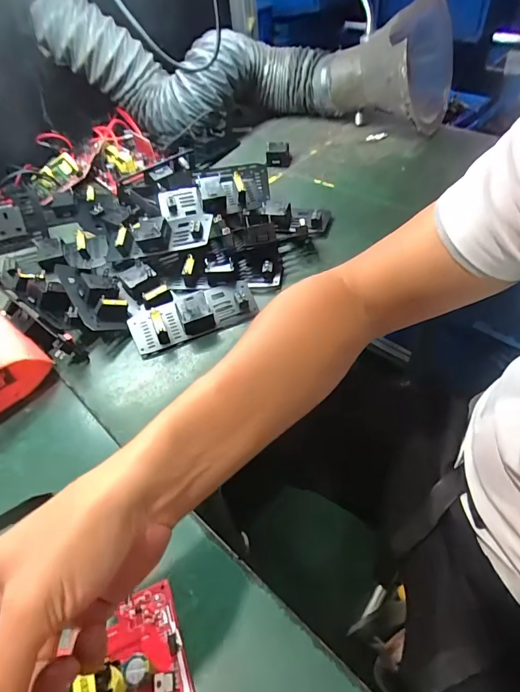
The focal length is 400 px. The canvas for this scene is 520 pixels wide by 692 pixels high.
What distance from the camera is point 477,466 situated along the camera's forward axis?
1.408 feet

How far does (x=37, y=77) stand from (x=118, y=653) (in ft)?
2.657

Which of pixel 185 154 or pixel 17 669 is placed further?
pixel 185 154

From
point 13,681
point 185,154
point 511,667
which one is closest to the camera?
point 13,681

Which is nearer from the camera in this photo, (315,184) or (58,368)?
(58,368)

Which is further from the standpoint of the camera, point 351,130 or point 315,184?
point 351,130

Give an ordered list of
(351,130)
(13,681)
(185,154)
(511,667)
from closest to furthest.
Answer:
(13,681)
(511,667)
(185,154)
(351,130)

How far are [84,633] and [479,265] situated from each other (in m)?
0.310

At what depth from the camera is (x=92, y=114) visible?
2.421ft

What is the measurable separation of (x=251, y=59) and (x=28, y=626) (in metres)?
0.819

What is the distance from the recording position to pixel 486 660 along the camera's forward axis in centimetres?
39.5

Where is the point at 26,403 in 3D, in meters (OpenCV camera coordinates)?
(-0.238, 0.058, 0.410)

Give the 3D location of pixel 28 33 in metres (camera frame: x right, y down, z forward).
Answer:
(-0.348, -0.471, 0.585)

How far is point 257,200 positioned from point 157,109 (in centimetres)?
29.9

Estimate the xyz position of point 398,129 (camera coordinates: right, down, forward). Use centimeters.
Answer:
(24.2, -37.9, 69.1)

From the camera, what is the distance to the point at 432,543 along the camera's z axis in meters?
0.446

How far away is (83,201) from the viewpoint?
0.632 meters

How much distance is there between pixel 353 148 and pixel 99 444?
0.623 m

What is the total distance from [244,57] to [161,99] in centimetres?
16.3

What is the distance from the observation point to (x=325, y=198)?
23.46 inches

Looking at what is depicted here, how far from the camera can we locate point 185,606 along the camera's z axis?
29.0cm

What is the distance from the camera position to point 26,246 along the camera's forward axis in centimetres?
56.5

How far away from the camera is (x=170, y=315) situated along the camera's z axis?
45.9 cm
